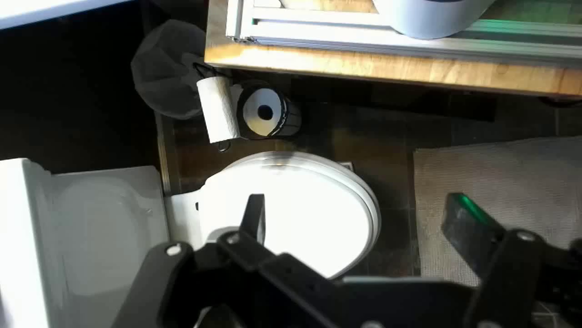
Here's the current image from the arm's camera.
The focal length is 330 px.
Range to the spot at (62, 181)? about 61 centimetres
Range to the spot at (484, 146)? about 107 centimetres
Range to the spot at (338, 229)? about 81 centimetres
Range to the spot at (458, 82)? about 43 centimetres
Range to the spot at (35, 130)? about 75 centimetres
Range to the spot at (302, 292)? about 8 centimetres
